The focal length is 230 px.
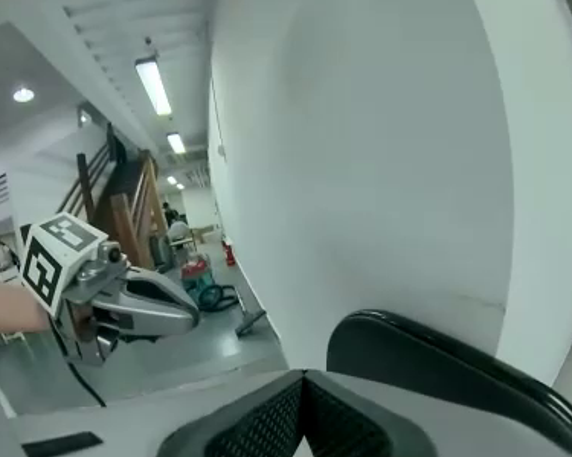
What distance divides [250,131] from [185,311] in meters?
0.84

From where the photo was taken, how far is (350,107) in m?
0.30

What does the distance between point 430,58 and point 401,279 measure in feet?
0.80

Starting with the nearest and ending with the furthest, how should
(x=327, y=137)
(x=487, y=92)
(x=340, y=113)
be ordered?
(x=487, y=92), (x=340, y=113), (x=327, y=137)

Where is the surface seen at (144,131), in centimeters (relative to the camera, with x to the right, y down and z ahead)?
(-245.9, -171.8, 364.5)

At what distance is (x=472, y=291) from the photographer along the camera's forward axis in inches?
6.64

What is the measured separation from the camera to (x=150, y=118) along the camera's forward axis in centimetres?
338.1

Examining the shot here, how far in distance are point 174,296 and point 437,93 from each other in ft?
1.09

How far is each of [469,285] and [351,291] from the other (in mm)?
231

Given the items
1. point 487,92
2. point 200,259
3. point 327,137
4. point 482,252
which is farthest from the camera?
point 200,259

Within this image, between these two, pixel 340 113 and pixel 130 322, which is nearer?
pixel 130 322

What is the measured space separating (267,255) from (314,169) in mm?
694

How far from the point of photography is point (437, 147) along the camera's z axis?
185 millimetres

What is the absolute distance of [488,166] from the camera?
142 millimetres

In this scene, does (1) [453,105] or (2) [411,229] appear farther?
(2) [411,229]

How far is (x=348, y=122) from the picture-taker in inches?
12.17

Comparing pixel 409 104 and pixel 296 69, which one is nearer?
pixel 409 104

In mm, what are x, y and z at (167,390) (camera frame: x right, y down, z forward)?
(-663, 849, 997)

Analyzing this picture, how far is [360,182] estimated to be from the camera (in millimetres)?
310

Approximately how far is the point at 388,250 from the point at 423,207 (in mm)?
83

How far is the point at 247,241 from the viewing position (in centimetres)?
168.3

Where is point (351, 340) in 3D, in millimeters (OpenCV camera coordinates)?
(101, 173, 321)

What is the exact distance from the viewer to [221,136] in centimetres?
191.7
